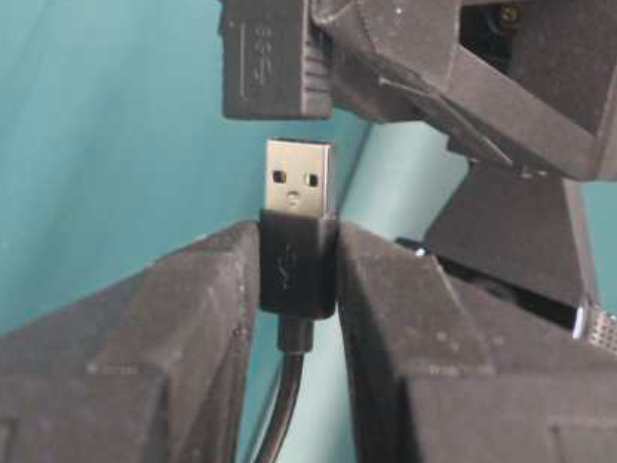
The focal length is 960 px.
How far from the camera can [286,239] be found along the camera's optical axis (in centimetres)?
16.1

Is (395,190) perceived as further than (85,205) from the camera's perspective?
Yes

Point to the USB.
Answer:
[300,181]

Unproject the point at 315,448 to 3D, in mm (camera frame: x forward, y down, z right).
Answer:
(576, 130, 4)

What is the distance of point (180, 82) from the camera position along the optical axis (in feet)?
1.286

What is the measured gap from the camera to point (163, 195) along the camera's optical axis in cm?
39.8

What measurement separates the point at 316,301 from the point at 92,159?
21.4 cm

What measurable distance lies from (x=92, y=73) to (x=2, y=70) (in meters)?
0.042

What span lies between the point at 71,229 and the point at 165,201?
2.15 inches

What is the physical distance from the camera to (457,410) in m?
0.077

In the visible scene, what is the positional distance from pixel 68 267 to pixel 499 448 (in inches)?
11.92

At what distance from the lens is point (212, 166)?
42.4 centimetres

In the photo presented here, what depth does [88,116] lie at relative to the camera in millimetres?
350

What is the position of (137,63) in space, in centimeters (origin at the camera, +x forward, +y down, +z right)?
(36.7, -6.4, -6.5)

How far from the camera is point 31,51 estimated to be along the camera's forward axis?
1.052ft

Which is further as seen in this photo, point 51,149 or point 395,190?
point 395,190

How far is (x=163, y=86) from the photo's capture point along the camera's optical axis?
0.384m
